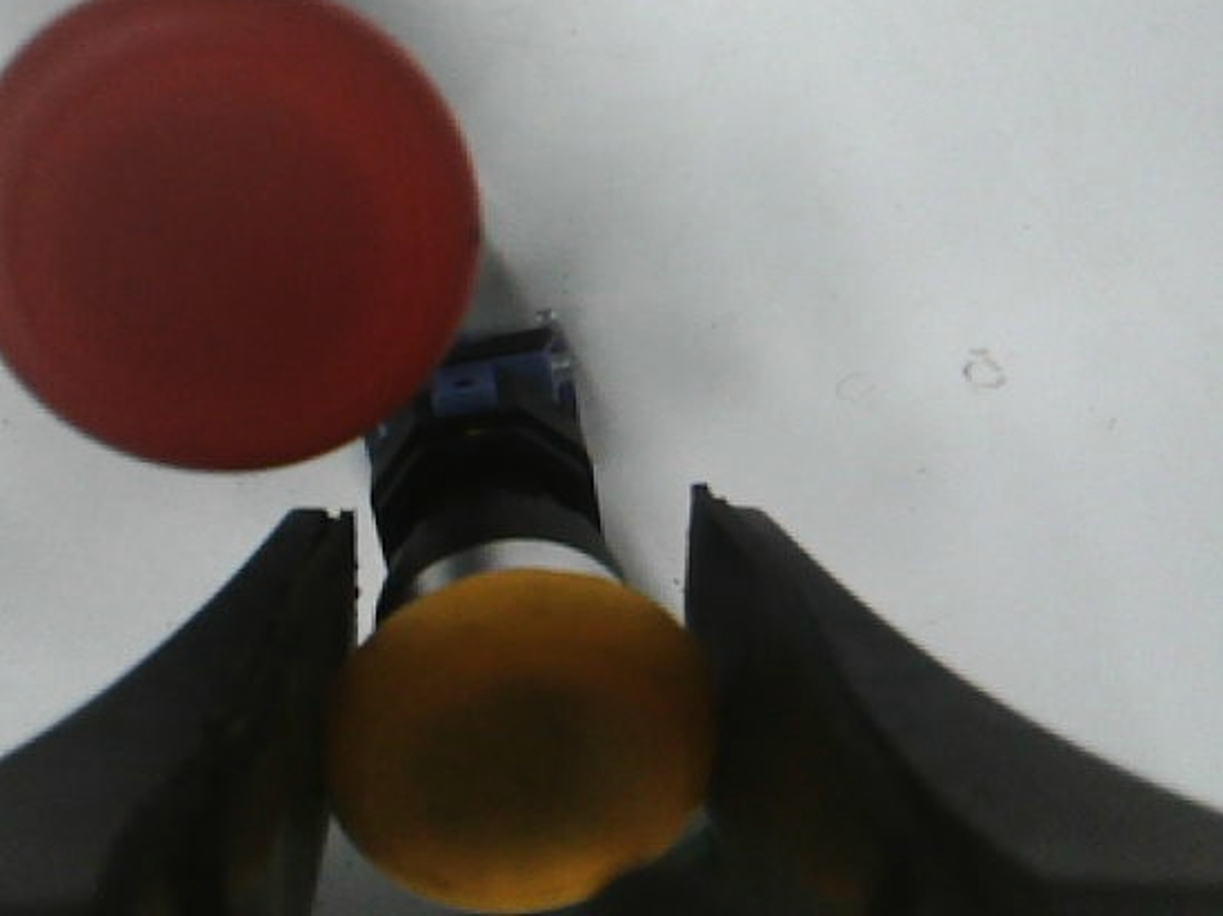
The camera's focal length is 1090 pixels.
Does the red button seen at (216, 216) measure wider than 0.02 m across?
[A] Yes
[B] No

[A] Yes

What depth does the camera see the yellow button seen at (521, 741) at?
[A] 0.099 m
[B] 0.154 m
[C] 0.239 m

[A] 0.099 m

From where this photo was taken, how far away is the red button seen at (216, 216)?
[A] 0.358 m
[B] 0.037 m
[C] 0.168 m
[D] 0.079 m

[D] 0.079 m

